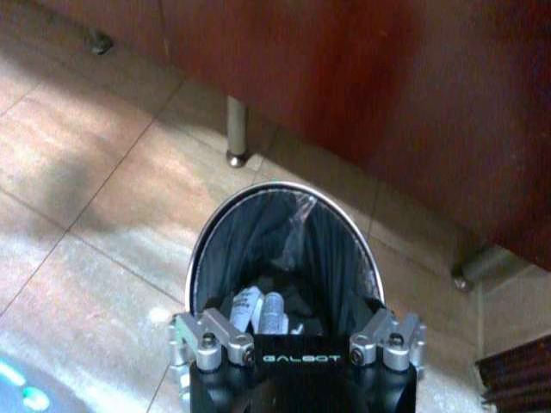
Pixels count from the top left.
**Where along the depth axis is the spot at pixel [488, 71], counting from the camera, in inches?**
14.6 inches

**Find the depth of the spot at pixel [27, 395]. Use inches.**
12.4 inches

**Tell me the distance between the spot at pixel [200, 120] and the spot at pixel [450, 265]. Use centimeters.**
74.1 centimeters

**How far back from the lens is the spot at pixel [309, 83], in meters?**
0.491 meters

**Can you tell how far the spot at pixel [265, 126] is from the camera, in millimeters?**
826 millimeters

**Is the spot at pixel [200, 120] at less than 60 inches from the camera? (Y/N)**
Y

